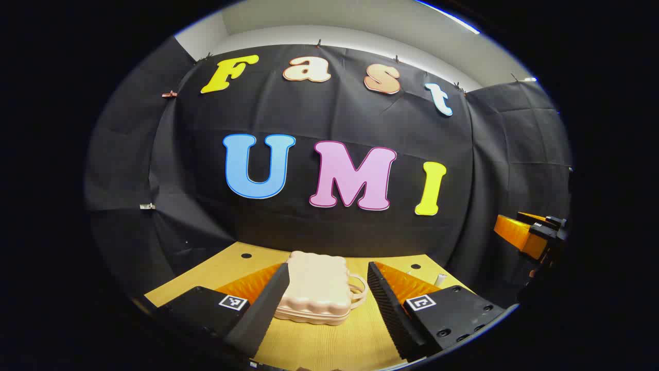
Which one is more in the foreground, point (x=301, y=111) or the small pale pink suitcase at (x=315, y=293)? Tell me briefly.
The small pale pink suitcase at (x=315, y=293) is nearer.
How far off is point (x=256, y=81) from whoever took this picture (centimetres)? Tell me briefly.
Its depth is about 58.8 cm.
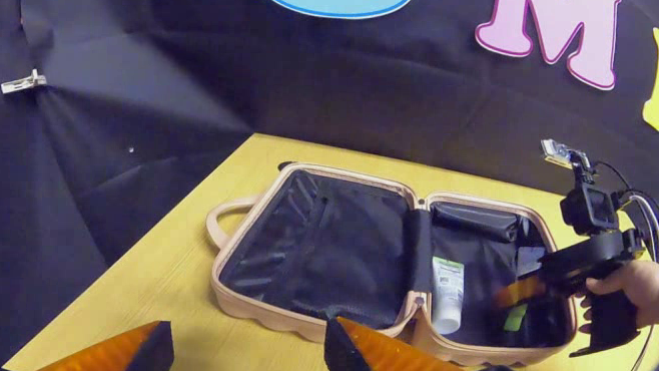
Which one is more in the foreground, the pink suitcase at (x=250, y=304) or the white tube at (x=449, y=294)? Tell me briefly.
The pink suitcase is nearer.
How far off is point (x=265, y=85) from whoever took this picture (centimetres)? Tell me briefly.
Its depth is about 63.3 cm.
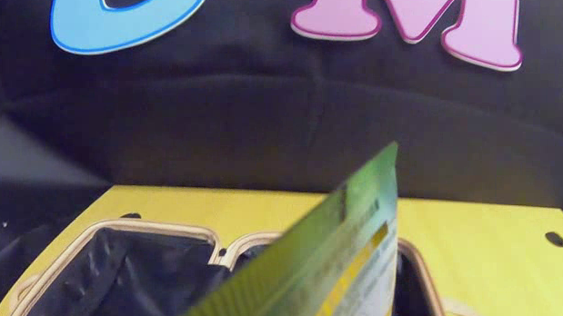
Which one is more in the foreground, the open suitcase at (x=104, y=302) or point (x=85, y=123)? Tell me briefly.
The open suitcase at (x=104, y=302) is nearer.
How far off is point (x=431, y=45) from whoever took this picture (centimetres)? Tell me briefly.
Its depth is about 36.1 cm.
